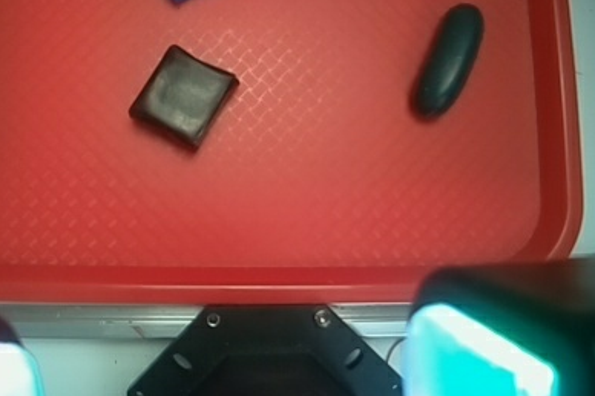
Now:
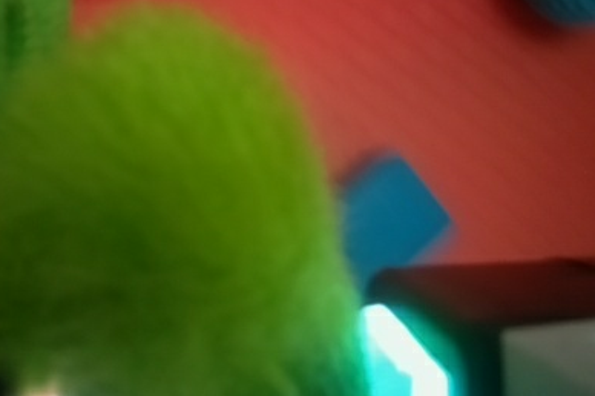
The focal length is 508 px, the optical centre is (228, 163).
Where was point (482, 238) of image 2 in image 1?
out of view
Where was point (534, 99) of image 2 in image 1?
out of view
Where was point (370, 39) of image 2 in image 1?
out of view
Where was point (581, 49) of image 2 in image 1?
out of view
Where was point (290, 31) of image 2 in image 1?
out of view
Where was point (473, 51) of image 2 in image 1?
out of view
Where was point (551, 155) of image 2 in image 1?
out of view
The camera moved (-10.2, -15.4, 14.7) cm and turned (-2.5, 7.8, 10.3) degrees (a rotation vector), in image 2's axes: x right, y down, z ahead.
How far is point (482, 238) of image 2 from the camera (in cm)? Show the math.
In image 1: out of view, so can't triangulate
Depth by eye ≈ 15.1 cm
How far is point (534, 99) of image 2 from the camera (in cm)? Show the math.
In image 1: out of view, so can't triangulate
Depth by eye ≈ 15.6 cm
